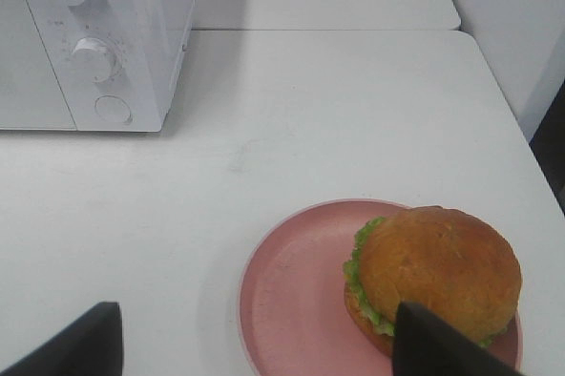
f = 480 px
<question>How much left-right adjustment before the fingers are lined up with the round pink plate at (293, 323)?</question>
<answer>My estimate is 3 cm to the right.</answer>
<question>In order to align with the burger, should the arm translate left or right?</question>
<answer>From what I can see, right.</answer>
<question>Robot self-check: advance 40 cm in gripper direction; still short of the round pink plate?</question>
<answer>No.</answer>
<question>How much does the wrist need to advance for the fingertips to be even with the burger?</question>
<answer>Approximately 16 cm.</answer>
